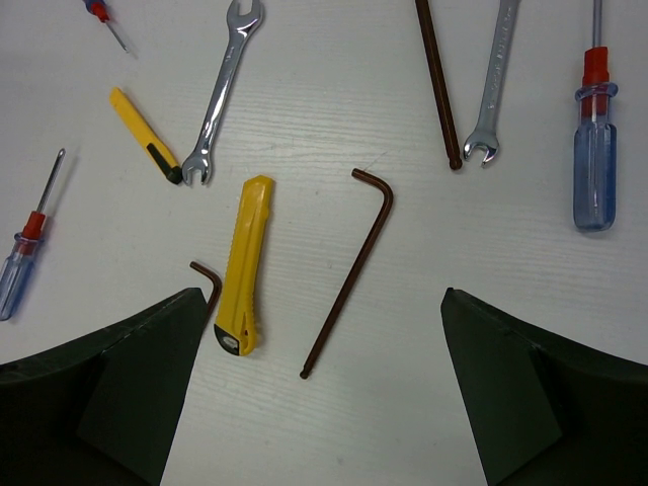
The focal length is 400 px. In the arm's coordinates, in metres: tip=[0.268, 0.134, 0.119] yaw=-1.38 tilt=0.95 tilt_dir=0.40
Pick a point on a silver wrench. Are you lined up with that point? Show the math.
Silver wrench: pixel (223, 91)
Spot straight below the gripper: (374, 284)
Offset right in the image ≈ -0.112 m
Offset up in the image ≈ 0.144 m
Image right, in the arm's axes = (cos(yaw), sin(yaw)) = (cos(-1.38), sin(-1.38)) = (0.190, -0.982)
Image up, in the arm's axes = (-sin(yaw), cos(yaw)) = (0.982, 0.190)
Move = offset right * image right + offset up * image up = -0.112 * (0.190, -0.982) + 0.144 * (0.982, 0.190) = (0.120, 0.137) m
Target = tip + move = (0.268, 0.134) + (0.120, 0.137) = (0.388, 0.271) m
Length of the move = sqrt(0.120^2 + 0.137^2) = 0.182 m
Lined up (within 0.02 m)? 0.182 >= 0.02, so no
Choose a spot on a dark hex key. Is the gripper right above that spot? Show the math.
Dark hex key: pixel (354, 268)
Spot straight below the gripper: (374, 284)
Offset right in the image ≈ -0.012 m
Offset up in the image ≈ 0.011 m
Image right, in the arm's axes = (cos(yaw), sin(yaw)) = (cos(-1.38), sin(-1.38)) = (0.190, -0.982)
Image up, in the arm's axes = (-sin(yaw), cos(yaw)) = (0.982, 0.190)
Move = offset right * image right + offset up * image up = -0.012 * (0.190, -0.982) + 0.011 * (0.982, 0.190) = (0.009, 0.014) m
Target = tip + move = (0.268, 0.134) + (0.009, 0.014) = (0.277, 0.148) m
Length of the move = sqrt(0.009^2 + 0.014^2) = 0.017 m
Lined up (within 0.02 m)? 0.017 < 0.02, so yes
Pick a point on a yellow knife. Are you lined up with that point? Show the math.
Yellow knife: pixel (243, 265)
Spot straight below the gripper: (374, 284)
Offset right in the image ≈ -0.089 m
Offset up in the image ≈ 0.013 m
Image right, in the arm's axes = (cos(yaw), sin(yaw)) = (cos(-1.38), sin(-1.38)) = (0.190, -0.982)
Image up, in the arm's axes = (-sin(yaw), cos(yaw)) = (0.982, 0.190)
Move = offset right * image right + offset up * image up = -0.089 * (0.190, -0.982) + 0.013 * (0.982, 0.190) = (-0.004, 0.090) m
Target = tip + move = (0.268, 0.134) + (-0.004, 0.090) = (0.264, 0.224) m
Length of the move = sqrt((-0.004)^2 + 0.090^2) = 0.090 m
Lined up (within 0.02 m)? 0.090 >= 0.02, so no
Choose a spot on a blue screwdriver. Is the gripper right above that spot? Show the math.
Blue screwdriver: pixel (594, 162)
Spot straight below the gripper: (374, 284)
Offset right in the image ≈ 0.125 m
Offset up in the image ≈ 0.068 m
Image right, in the arm's axes = (cos(yaw), sin(yaw)) = (cos(-1.38), sin(-1.38)) = (0.190, -0.982)
Image up, in the arm's axes = (-sin(yaw), cos(yaw)) = (0.982, 0.190)
Move = offset right * image right + offset up * image up = 0.125 * (0.190, -0.982) + 0.068 * (0.982, 0.190) = (0.091, -0.110) m
Target = tip + move = (0.268, 0.134) + (0.091, -0.110) = (0.359, 0.024) m
Length of the move = sqrt(0.091^2 + (-0.110)^2) = 0.143 m
Lined up (within 0.02 m)? 0.143 >= 0.02, so no
